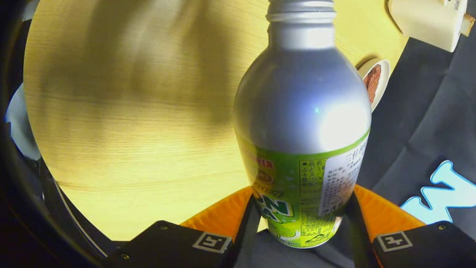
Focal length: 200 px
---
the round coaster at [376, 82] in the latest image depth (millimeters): 416
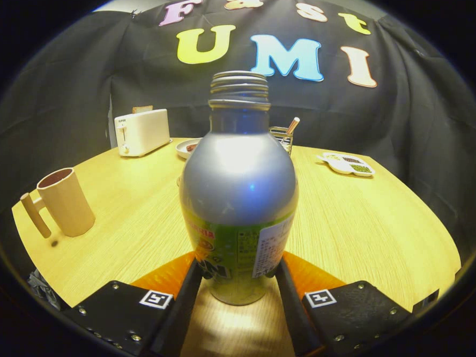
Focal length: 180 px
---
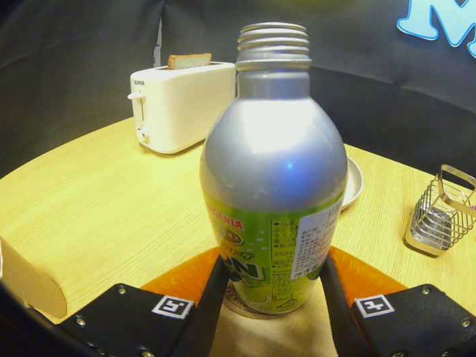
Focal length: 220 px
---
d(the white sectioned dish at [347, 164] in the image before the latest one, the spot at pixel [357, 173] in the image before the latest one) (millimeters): 58
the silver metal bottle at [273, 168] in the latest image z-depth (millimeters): 68
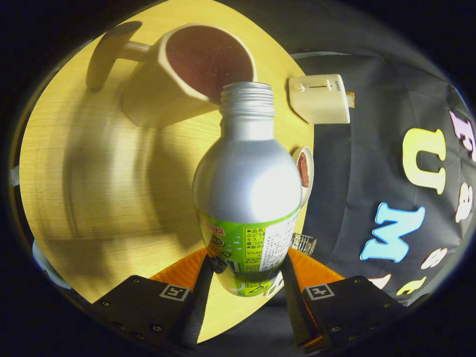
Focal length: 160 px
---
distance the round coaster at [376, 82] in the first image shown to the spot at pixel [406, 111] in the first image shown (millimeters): 244
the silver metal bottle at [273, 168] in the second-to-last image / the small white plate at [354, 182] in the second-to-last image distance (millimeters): 272
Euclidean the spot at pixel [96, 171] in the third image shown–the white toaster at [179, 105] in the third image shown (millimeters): 216
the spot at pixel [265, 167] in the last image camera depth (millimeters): 72
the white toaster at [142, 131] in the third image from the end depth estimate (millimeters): 523
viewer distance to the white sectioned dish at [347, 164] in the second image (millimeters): 440
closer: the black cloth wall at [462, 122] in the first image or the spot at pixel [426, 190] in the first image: black cloth wall at [462, 122] in the first image
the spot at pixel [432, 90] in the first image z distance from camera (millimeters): 423
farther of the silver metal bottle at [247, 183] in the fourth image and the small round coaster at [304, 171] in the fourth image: small round coaster
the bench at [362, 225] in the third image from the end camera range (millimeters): 208
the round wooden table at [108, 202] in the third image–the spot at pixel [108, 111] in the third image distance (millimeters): 715
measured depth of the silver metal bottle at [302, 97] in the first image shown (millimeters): 65
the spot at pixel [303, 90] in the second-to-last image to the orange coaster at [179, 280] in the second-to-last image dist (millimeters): 118
